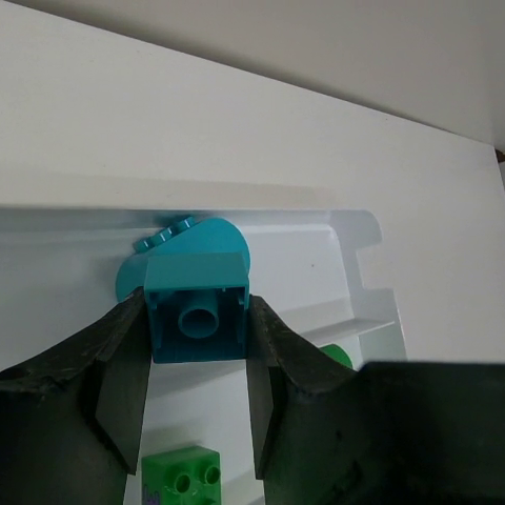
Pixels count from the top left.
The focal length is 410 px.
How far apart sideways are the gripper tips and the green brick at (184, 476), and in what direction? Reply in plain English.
Probably 0.7 cm to the left.
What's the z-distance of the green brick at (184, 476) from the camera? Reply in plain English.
Somewhere near 18.1 cm.
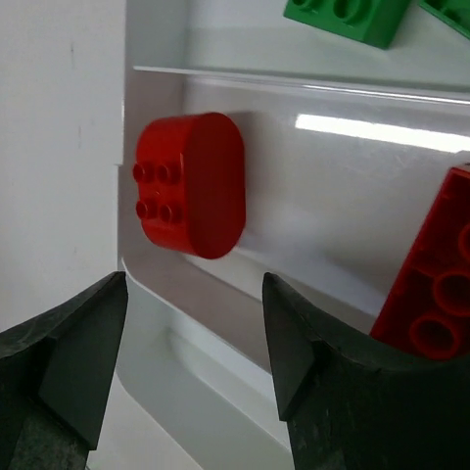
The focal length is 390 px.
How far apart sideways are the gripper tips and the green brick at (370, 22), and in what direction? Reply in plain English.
Probably 5.4 cm to the right.
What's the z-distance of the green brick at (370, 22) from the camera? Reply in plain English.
Somewhere near 11.3 cm.
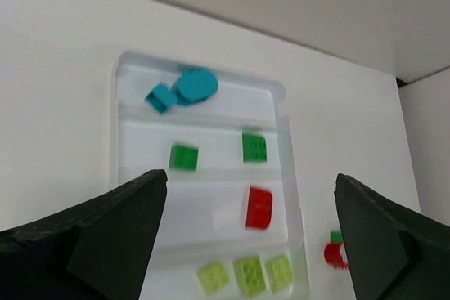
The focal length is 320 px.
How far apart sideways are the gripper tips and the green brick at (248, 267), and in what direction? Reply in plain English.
Probably 1.3 cm to the left.
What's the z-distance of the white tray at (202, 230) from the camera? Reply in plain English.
Somewhere near 43.0 cm.
